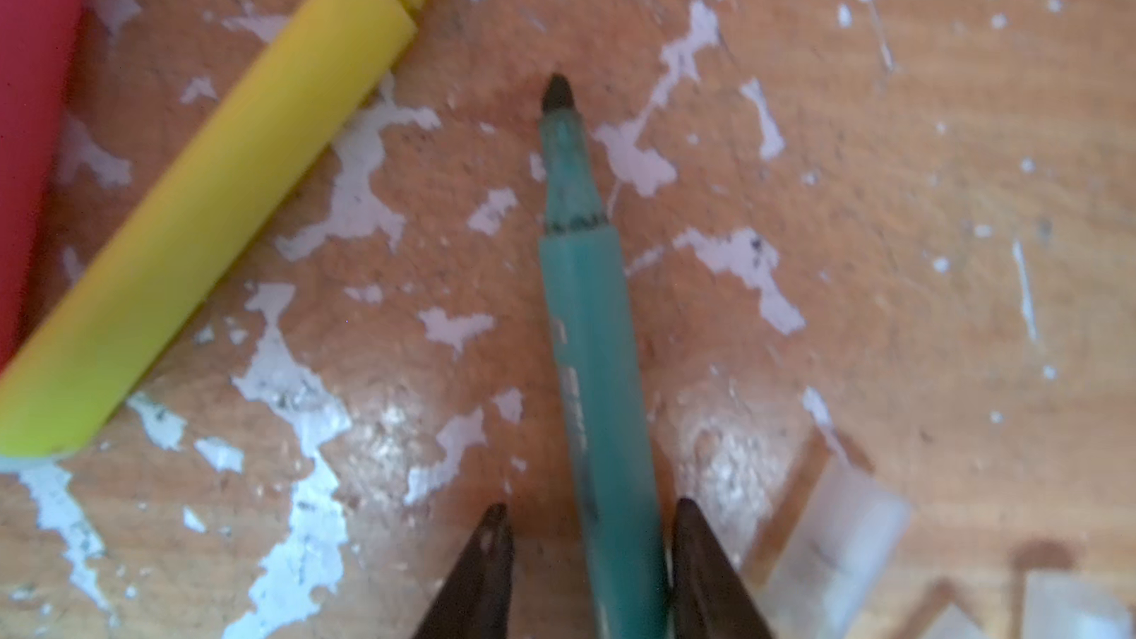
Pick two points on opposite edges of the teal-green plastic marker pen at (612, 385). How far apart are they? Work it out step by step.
Real size ≈ 1.4 cm
Edge pixels: (561, 393), (640, 381)
Apparent size = √((640 - 561)² + (393 - 381)²) = 80 px
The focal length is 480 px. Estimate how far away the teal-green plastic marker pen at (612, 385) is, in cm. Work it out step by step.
Depth = focal length · real size / apparent size = 480 · 1.4 / 80 = 8.4 cm
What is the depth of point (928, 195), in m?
0.099
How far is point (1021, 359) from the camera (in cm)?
10.3
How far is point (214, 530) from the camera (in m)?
0.093
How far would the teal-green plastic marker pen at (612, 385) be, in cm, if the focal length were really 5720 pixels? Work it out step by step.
Depth = focal length · real size / apparent size = 5720 · 1.4 / 80 = 100.1 cm
